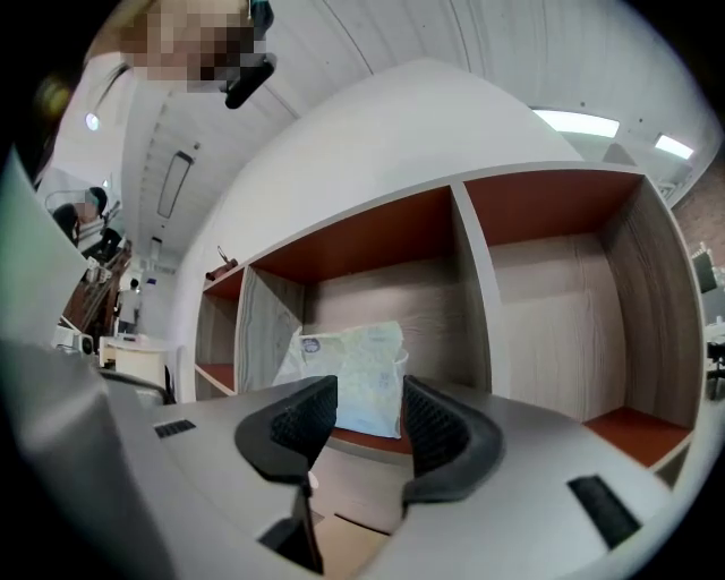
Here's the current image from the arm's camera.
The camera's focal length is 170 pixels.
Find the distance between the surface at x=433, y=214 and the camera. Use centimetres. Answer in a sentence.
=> I'd estimate 16.5 cm.
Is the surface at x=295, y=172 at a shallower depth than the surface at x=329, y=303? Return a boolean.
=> False
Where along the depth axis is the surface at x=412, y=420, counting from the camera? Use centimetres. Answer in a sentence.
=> I'd say 9.3 cm.
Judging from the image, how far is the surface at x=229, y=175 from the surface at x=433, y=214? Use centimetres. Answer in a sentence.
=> They're about 271.0 cm apart.
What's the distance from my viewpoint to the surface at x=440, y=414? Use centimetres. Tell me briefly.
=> Close to 6.8 cm.
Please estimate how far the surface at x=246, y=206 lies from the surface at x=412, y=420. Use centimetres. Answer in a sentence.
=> My estimate is 114.2 cm.
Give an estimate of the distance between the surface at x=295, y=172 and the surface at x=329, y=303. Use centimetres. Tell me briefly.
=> Somewhere around 61.9 cm.
